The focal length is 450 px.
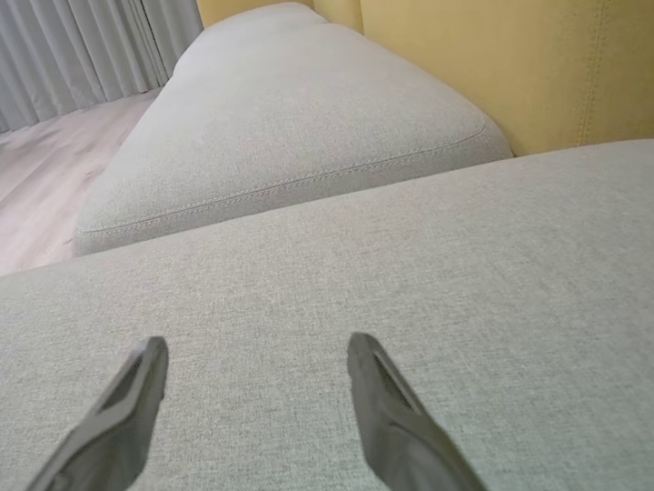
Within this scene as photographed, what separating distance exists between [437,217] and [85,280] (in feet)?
0.83

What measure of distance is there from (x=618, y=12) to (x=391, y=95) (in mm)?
247

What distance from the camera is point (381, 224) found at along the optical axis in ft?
1.03

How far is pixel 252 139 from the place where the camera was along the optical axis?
585mm

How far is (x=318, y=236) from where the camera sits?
312 millimetres

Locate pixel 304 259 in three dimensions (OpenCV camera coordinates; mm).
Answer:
(-14, 9, 284)

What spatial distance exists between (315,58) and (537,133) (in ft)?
1.57

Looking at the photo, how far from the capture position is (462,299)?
229 mm

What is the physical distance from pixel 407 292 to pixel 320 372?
69mm

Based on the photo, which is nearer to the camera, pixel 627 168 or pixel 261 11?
pixel 627 168

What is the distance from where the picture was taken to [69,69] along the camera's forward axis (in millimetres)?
3262

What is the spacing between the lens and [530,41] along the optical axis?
54.7cm

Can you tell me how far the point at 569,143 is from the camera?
533 millimetres

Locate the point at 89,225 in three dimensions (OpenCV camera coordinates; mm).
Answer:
(-295, -28, 530)

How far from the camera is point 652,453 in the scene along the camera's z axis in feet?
0.50

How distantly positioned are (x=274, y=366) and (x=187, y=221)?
1.169ft

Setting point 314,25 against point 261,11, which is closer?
point 314,25

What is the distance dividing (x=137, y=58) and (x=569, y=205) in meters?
3.62

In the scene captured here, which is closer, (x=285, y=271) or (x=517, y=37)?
(x=285, y=271)

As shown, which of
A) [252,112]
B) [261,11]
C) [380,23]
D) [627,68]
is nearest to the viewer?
[627,68]

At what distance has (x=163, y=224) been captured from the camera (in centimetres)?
51.8

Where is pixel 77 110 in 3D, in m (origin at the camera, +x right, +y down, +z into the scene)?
(-1.916, -1.055, 3.369)

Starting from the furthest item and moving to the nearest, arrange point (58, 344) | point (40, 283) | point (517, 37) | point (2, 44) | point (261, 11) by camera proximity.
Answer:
1. point (2, 44)
2. point (261, 11)
3. point (517, 37)
4. point (40, 283)
5. point (58, 344)
